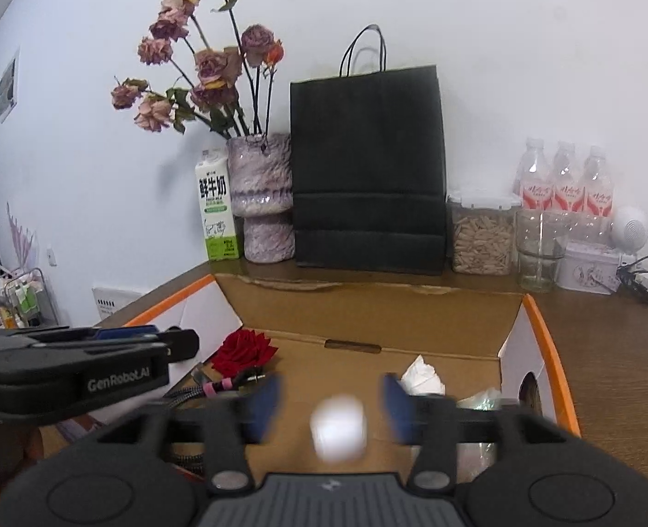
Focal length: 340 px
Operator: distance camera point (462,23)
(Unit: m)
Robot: about 0.467 metres
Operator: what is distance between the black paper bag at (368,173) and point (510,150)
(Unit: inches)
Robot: about 10.4 inches
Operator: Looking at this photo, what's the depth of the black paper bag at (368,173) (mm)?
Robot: about 523 millimetres
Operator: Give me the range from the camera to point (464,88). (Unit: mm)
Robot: about 512 millimetres
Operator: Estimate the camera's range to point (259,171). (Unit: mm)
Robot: about 581 millimetres
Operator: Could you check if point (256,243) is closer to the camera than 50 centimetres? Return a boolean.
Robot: false
